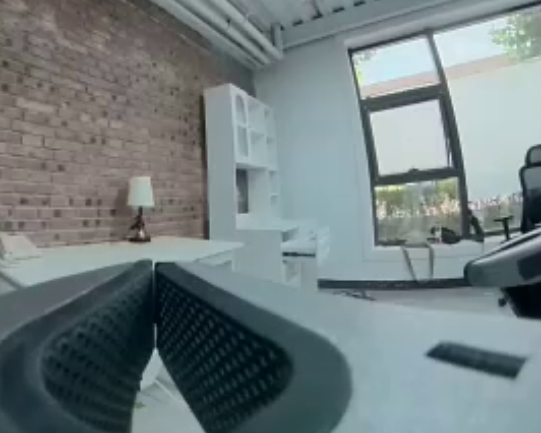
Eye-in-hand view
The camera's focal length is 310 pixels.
how far behind pixel <33, 82>, depth-wise, is pixel <411, 179> in metres? Reply in plain English. -> Roughly 2.40m farther from the camera.
Depth check: is pixel <218, 226> in front of pixel <365, 120> from the camera's point of view? -> yes
Less than 0.58m from the camera: is that where pixel <88, 147> is? -> no
Who's farther from the camera here, pixel <371, 285> or pixel <74, 293>? Reply in plain English. -> Pixel <371, 285> is the farther one.
Measure how far pixel <88, 147> and pixel <365, 120> are from each other. (in metres) Reply in plain English. -> I get 2.94m.
Calculate the distance from pixel <371, 285> to pixel <74, 293>. (in metres) Reply in plain English. -> 3.41m or so.
